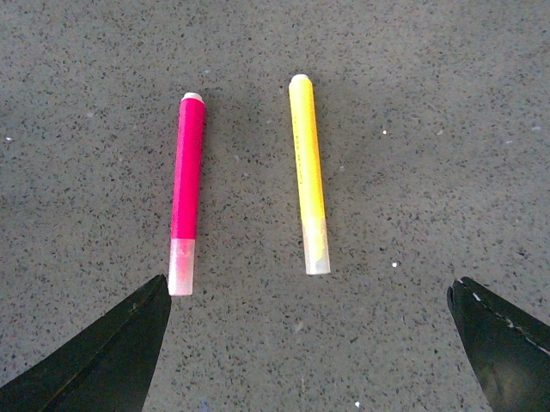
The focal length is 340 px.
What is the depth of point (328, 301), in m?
0.215
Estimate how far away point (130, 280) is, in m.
0.219
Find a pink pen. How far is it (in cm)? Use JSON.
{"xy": [192, 106], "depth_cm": 21.9}
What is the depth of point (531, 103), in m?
0.228
